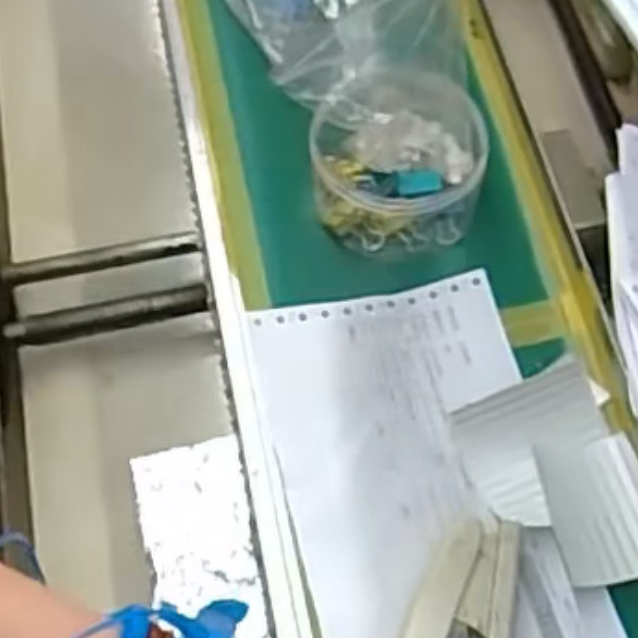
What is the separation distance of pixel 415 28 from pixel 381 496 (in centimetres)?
24.2

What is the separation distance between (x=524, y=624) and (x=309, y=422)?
0.490 ft

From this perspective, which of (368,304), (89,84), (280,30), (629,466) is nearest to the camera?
(629,466)

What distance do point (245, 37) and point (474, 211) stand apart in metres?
0.201

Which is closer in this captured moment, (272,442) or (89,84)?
(272,442)

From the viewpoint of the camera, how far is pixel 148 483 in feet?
2.133

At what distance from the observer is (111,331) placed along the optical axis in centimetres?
71.9

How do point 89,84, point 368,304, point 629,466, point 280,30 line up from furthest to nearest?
point 89,84 → point 280,30 → point 368,304 → point 629,466

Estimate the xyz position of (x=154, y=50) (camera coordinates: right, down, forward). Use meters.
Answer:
(-0.127, -0.211, 0.846)

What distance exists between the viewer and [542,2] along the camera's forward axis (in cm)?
82.3

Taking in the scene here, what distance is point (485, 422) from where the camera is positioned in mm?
530

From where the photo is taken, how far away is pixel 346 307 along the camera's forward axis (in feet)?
1.871

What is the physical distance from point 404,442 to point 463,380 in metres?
0.050

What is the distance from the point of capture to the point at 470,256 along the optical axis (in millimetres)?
602

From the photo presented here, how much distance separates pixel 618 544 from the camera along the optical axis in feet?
1.614

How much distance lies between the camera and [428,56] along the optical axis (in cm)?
55.9

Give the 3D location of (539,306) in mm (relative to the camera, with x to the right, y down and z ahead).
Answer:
(124, -7, 577)

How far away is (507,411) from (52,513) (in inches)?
11.48

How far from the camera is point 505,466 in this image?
0.528 metres

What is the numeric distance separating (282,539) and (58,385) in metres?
0.251

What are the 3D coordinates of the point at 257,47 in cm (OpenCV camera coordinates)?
(-3.8, -17.4, 68.1)

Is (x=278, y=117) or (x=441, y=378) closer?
(x=441, y=378)

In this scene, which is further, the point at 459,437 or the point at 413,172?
the point at 413,172
